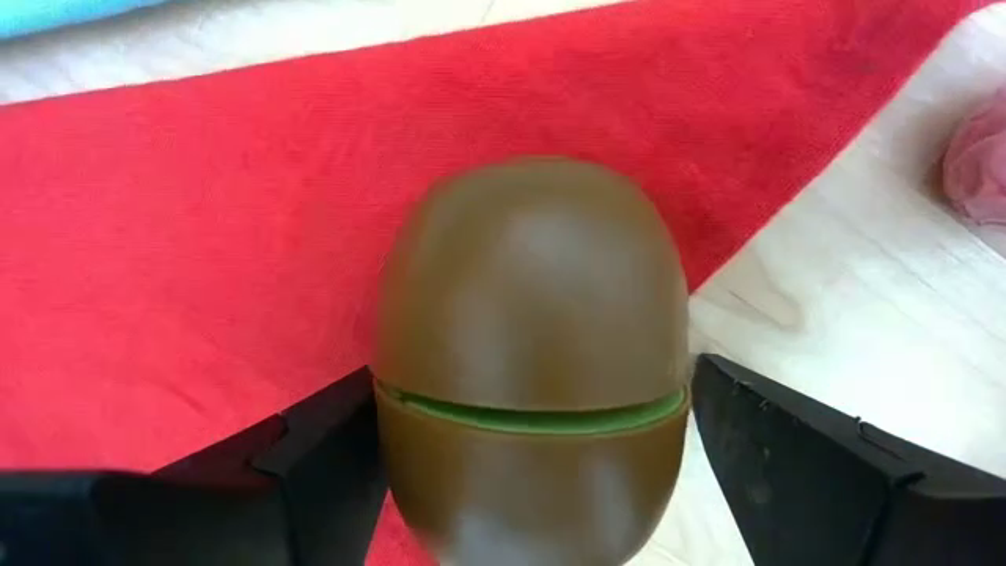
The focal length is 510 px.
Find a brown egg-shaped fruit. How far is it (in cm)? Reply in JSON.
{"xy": [532, 321], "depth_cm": 6.8}
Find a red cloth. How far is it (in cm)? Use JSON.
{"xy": [208, 194], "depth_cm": 10.1}
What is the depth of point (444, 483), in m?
0.072
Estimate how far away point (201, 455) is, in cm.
6.2
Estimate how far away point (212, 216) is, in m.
0.102
